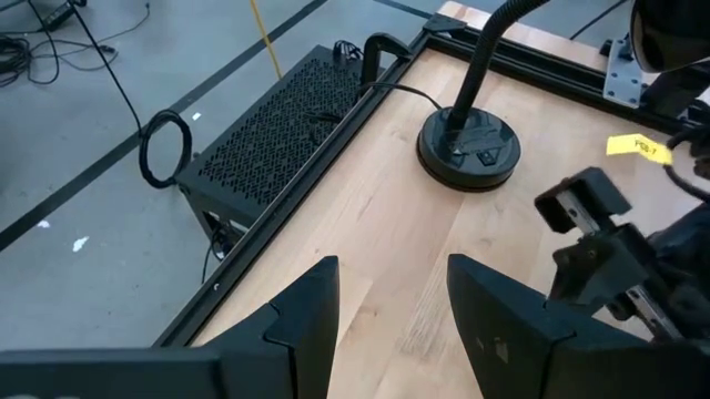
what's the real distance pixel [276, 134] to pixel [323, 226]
50.9 cm
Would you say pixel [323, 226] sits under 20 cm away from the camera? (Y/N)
N
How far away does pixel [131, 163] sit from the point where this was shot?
145.3 cm
